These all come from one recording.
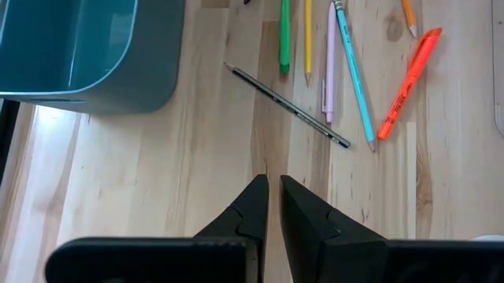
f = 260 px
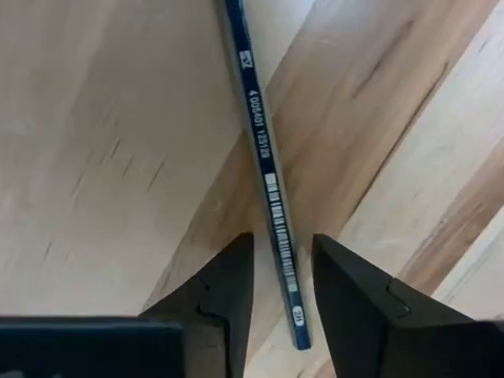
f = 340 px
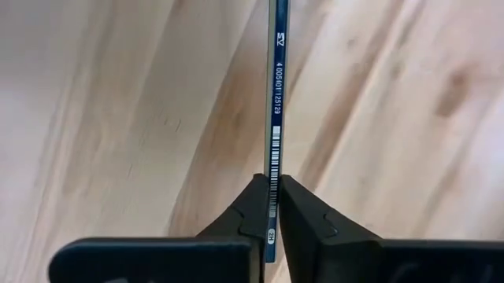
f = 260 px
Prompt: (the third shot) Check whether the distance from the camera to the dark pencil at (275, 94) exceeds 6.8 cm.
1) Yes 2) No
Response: 1

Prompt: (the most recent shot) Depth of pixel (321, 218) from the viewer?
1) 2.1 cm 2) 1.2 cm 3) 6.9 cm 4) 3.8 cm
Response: 3

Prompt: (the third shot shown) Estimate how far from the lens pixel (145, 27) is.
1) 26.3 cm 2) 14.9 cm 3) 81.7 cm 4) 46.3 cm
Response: 2

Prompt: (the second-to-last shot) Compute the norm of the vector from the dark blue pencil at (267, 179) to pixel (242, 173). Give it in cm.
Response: 0.8 cm

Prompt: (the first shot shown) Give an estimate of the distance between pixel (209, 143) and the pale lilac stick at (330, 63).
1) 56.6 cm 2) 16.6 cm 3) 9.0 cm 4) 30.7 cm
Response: 2

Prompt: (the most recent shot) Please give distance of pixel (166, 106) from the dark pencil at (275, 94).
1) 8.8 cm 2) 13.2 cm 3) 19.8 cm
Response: 1

